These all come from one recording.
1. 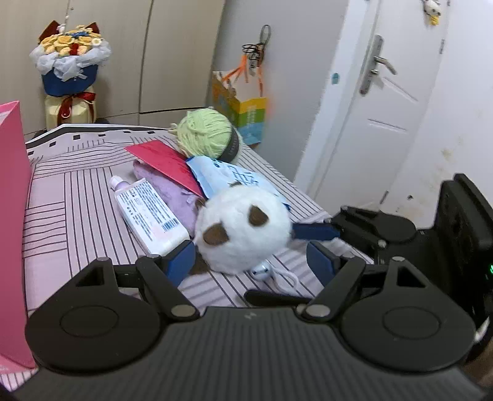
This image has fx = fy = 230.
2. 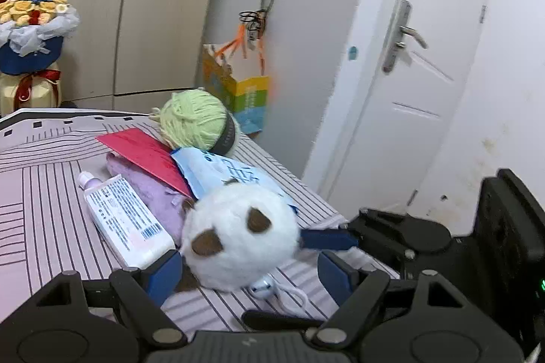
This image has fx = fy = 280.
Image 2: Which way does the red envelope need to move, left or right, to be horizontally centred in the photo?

right

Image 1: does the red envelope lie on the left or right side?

left

